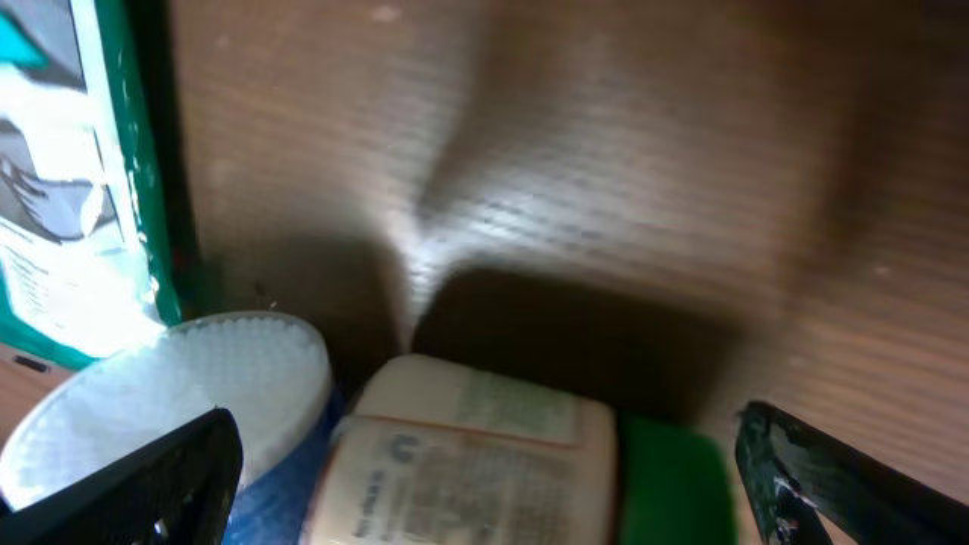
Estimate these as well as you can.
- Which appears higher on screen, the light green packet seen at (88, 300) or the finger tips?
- The light green packet seen at (88, 300).
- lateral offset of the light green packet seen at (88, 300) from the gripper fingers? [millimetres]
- Left 125 mm.
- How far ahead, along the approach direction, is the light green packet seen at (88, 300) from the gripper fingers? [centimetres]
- 6.4 cm.
